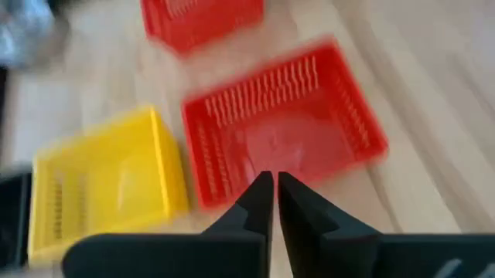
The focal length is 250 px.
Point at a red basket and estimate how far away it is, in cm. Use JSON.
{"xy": [286, 120], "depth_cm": 26.7}
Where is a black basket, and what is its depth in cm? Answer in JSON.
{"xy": [14, 182], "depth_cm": 28.0}
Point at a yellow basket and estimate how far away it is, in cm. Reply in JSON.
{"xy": [109, 186], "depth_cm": 30.0}
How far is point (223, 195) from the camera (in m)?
0.236
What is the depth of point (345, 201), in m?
0.230
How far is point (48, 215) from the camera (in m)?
0.256
